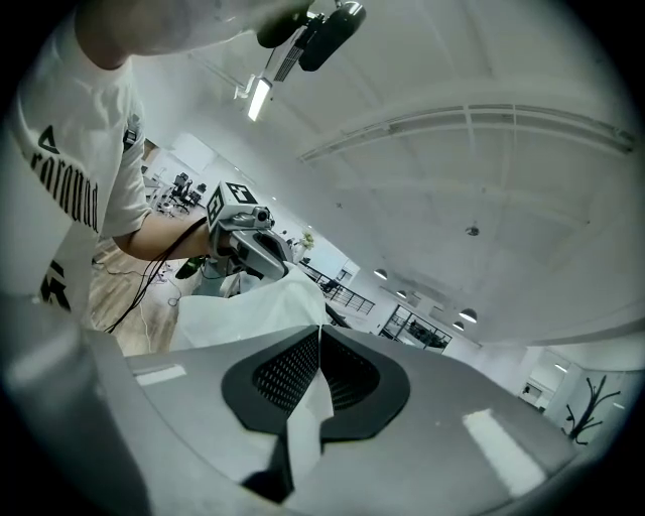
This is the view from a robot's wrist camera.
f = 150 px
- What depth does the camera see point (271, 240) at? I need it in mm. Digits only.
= 256
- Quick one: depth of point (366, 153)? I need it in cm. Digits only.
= 258.1
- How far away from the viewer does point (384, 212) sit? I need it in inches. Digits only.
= 162.7
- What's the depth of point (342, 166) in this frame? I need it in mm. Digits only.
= 3395
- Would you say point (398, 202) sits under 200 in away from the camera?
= Yes.
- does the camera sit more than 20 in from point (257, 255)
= No.
